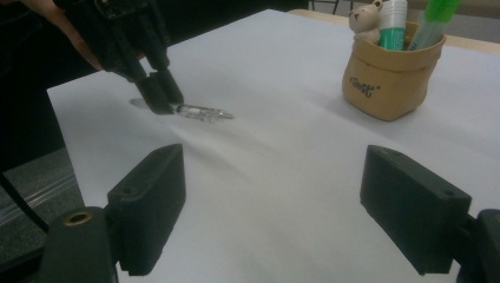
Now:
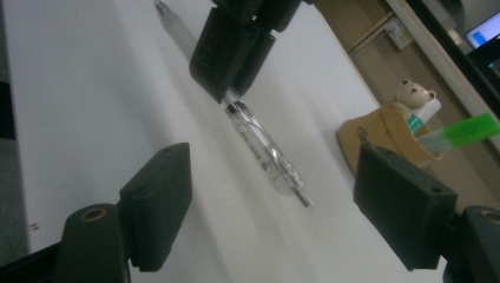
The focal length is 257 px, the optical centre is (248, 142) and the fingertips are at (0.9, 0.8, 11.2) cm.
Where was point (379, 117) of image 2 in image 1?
[355, 58]
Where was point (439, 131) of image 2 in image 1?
[423, 18]
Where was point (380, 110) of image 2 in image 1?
[352, 52]
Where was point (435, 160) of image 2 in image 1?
[443, 43]
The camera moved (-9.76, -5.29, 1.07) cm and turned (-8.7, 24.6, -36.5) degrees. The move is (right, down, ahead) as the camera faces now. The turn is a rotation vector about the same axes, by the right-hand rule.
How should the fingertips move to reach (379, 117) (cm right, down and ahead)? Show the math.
Match in image 1: (355, 58)
Lens distortion: small
Without the rotation = (355, 58) rotated by (8.7, -24.6, 36.5) degrees = (285, 70)
Parallax in x = 285 - 379 = -94 px
Pixels from centre = 285 - 248 = 37 px
Depth = (focal length * move right - pixels from centre * move ahead) / parallax = (257 * (-9.76) - 37 * 1.07) / (-94) = (-2508.32 - 39.59) / (-94) = -2547.91 / (-94) = 27.1 cm
Right of the camera = (x - centre x) * depth / focal length = (379 - 248) * 27.1 / 257 = 13.8 cm
Down from the camera = (y - centre y) * depth / focal length = (117 - 142) * 27.1 / 257 = -2.6 cm
From the fingertips = (right, down, depth) - fingertips = (13.8, -2.6, 27.1) - (0.9, 0.8, 11.2) = (12.9, -3.4, 15.9) cm
Between the fingers? no
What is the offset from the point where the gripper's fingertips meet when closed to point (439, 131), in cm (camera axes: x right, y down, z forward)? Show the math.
Match in image 1: (423, 18)
Lens distortion: small
Without the rotation = (423, 18) rotated by (8.7, -24.6, 36.5) degrees = (343, 81)
Parallax in x = 343 - 439 = -96 px
Pixels from centre = 343 - 248 = 95 px
Depth = (focal length * move right - pixels from centre * move ahead) / parallax = (257 * (-9.76) - 95 * 1.07) / (-96) = (-2508.32 - 101.65) / (-96) = -2609.97 / (-96) = 27.2 cm
Right of the camera ≈ 20.4 cm
Down from the camera ≈ -1.2 cm
From the fingertips = (right, down, depth) - fingertips = (20.4, -1.2, 27.2) - (0.9, 0.8, 11.2) = (19.5, -2.0, 16.0) cm
Between the fingers? no
